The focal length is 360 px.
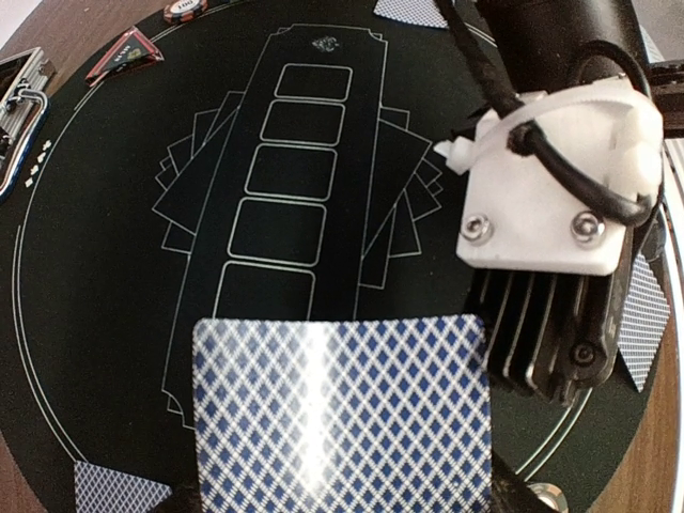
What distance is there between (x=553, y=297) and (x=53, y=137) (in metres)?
0.32

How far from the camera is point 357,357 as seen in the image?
0.07m

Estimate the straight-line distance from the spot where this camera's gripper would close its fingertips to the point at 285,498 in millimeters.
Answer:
37

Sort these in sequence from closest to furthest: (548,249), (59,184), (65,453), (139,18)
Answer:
(548,249) → (65,453) → (59,184) → (139,18)

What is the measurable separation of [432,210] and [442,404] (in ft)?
0.42

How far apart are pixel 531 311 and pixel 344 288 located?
0.11m

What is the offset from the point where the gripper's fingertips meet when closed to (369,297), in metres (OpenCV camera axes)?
(0.007, -0.039, 0.073)

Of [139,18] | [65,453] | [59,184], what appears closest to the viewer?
[65,453]

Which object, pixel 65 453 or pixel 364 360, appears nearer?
pixel 364 360

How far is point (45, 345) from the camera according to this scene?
0.496ft

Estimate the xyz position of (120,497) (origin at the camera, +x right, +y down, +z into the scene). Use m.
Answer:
(-0.115, 0.115, 0.128)

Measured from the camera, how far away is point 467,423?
0.218 ft

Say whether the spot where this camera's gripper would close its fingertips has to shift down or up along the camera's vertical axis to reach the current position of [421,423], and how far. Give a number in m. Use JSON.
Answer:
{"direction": "up", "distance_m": 0.022}

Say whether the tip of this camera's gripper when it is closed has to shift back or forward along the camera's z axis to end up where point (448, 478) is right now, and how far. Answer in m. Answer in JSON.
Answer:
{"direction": "back", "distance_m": 0.030}

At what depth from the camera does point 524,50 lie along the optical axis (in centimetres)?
9.2

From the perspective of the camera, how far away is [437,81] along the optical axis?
0.696 feet

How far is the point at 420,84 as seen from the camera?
21.1 cm

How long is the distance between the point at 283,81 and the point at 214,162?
0.07 m

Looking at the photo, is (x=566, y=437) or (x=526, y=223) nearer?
(x=526, y=223)

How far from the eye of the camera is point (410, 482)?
0.06 m

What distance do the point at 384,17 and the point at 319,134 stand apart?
0.440 ft

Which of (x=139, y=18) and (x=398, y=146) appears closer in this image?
(x=398, y=146)

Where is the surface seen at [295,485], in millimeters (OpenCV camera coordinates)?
(-11, 43, 61)

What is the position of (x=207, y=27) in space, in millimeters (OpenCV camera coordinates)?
(-116, -194, 231)

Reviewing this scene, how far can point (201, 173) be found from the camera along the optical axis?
18.6 cm

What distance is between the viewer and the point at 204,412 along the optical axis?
0.06 m

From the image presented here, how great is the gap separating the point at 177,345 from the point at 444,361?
0.441 feet
